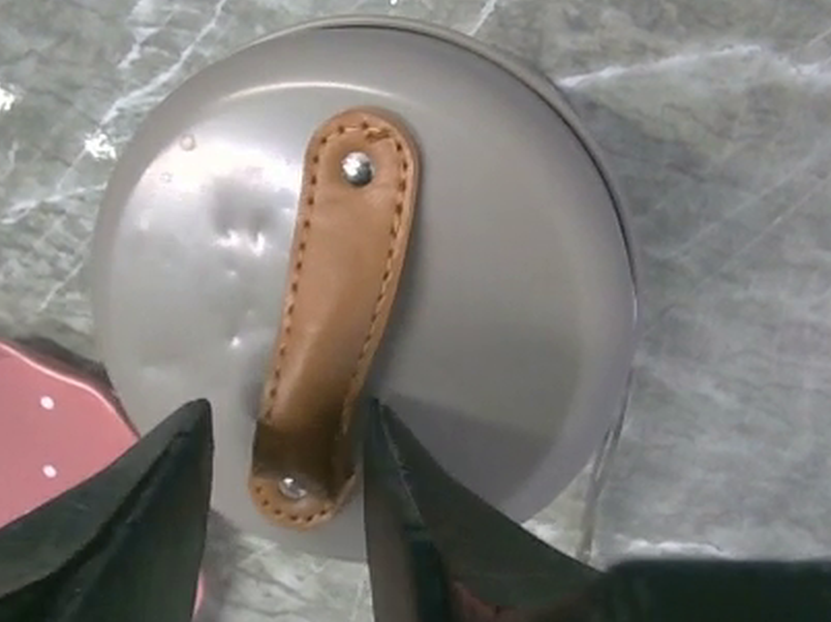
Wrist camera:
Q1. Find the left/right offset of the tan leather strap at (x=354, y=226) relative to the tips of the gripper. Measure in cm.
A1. right 1.2cm

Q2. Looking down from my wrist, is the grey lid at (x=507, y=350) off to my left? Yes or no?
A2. no

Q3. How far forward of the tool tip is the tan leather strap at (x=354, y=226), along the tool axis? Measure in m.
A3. 0.018m

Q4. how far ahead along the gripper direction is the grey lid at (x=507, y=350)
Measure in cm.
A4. 0.5cm

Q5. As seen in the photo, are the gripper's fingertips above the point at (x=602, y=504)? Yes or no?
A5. yes

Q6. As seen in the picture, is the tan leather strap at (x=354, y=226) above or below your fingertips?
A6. above

